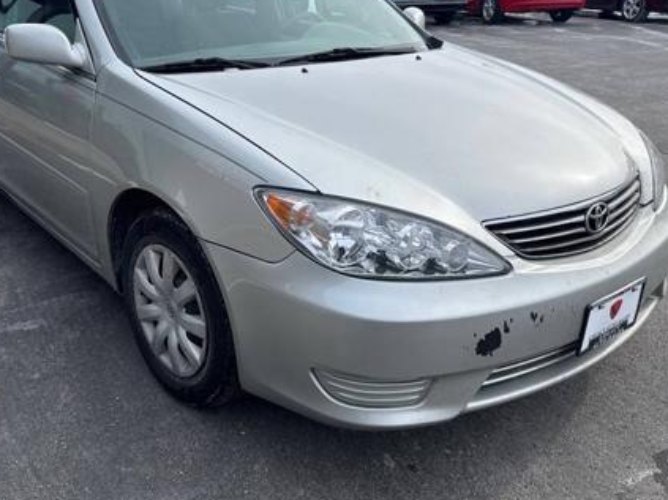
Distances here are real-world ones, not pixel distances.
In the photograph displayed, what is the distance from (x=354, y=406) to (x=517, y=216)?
70 centimetres

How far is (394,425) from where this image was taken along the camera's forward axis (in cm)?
205

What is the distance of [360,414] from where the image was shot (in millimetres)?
2063

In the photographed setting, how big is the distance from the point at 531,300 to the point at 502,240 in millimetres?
183

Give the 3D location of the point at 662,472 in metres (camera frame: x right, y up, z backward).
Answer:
(1.02, -0.69, -2.38)

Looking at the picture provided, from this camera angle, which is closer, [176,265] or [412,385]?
[412,385]

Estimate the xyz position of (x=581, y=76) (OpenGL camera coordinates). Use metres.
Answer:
(2.94, 2.06, -8.89)

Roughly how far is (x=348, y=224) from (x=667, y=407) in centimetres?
147

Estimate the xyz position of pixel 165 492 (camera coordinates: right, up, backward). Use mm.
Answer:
(-502, -721, -2213)

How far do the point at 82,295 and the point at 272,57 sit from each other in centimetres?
141

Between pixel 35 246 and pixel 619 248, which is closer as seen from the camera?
pixel 619 248

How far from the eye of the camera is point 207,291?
226cm

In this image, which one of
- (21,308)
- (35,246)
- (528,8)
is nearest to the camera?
(21,308)

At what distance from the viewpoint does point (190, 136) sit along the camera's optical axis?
7.36 ft

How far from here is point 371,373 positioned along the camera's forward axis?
1979 mm

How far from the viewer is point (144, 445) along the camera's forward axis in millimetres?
2408

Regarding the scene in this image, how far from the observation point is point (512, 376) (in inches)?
84.9

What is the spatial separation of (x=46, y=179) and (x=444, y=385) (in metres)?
1.94

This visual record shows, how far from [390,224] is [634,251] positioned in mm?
875

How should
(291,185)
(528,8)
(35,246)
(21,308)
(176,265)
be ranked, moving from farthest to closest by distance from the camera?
(528,8) → (35,246) → (21,308) → (176,265) → (291,185)

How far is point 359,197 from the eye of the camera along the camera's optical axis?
2014 mm

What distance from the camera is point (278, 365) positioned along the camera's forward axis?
2.11 m

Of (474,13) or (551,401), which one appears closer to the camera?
(551,401)
